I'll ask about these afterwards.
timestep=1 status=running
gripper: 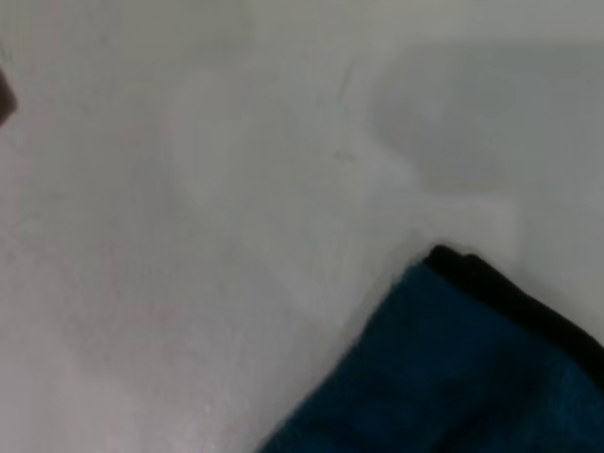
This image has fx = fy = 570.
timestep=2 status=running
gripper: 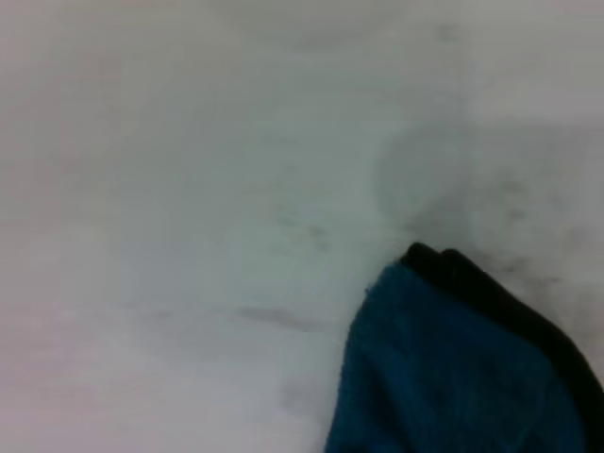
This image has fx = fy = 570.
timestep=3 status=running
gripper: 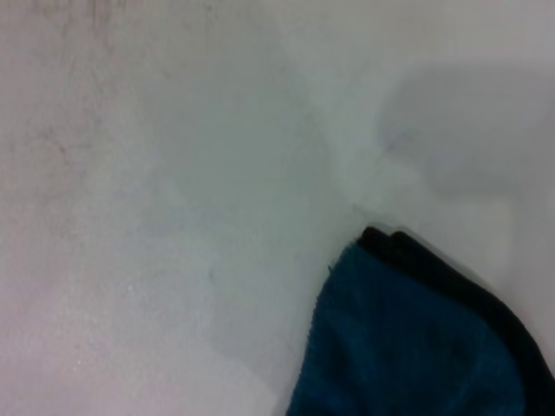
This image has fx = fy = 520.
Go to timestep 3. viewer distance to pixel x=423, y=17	9 inches
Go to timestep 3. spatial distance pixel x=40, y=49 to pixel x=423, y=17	6 inches
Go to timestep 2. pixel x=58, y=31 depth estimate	8 inches
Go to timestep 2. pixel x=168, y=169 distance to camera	8 inches
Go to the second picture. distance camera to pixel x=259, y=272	8 inches
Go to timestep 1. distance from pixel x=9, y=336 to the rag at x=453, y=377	6 inches
